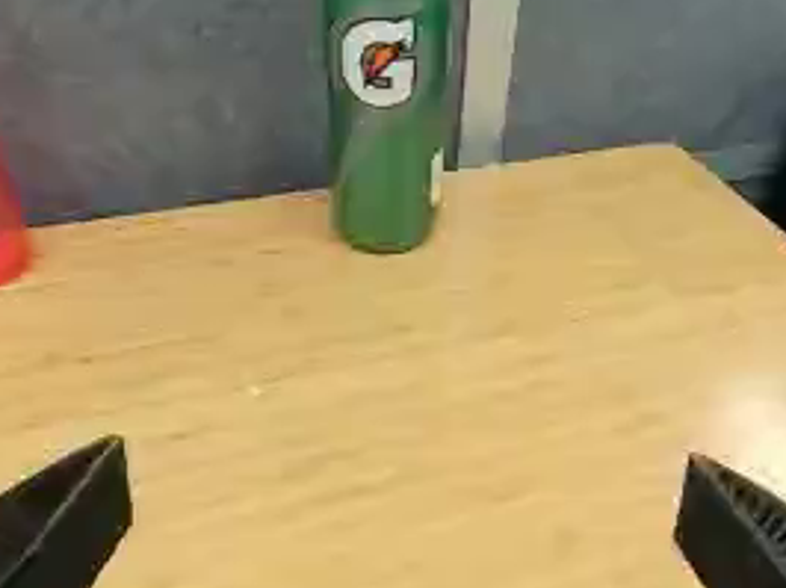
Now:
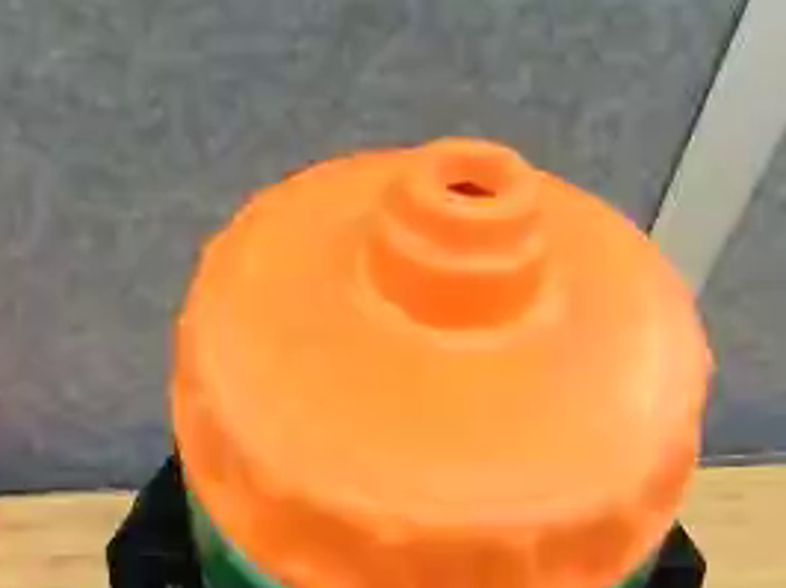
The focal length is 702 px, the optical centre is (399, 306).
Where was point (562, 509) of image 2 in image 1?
moved
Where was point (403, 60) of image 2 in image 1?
out of view
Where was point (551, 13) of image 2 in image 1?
out of view
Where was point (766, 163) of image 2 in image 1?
out of view
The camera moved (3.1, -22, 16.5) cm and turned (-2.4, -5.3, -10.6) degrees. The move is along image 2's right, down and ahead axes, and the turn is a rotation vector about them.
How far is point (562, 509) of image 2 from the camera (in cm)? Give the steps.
Match in image 1: it moved, so can't triangulate
Depth ≈ 6.8 cm
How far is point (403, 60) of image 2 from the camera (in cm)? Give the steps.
Match in image 1: out of view, so can't triangulate
Depth ≈ 25.9 cm
